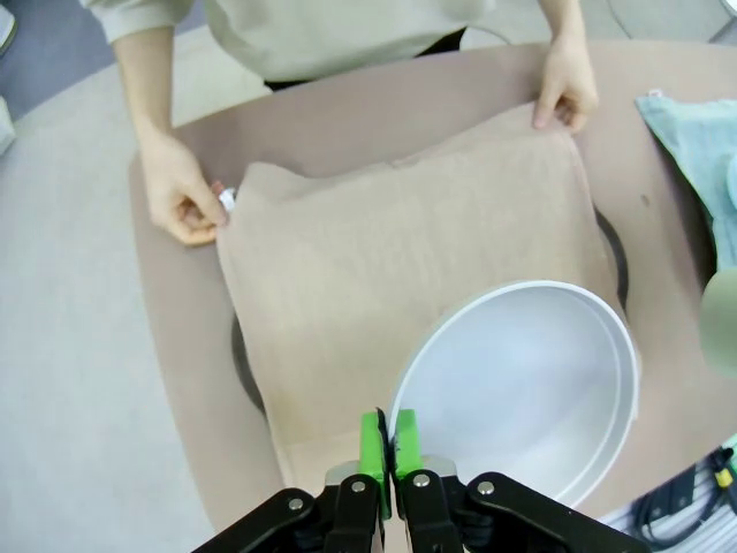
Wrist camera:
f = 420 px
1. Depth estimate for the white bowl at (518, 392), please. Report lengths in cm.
16.7 centimetres
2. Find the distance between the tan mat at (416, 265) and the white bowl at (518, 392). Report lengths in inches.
10.4 inches
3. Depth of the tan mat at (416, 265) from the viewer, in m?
0.422 metres
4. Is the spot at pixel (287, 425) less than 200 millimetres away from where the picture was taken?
no
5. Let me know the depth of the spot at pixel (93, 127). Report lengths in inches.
47.0 inches
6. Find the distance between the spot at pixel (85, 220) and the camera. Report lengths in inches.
44.4 inches
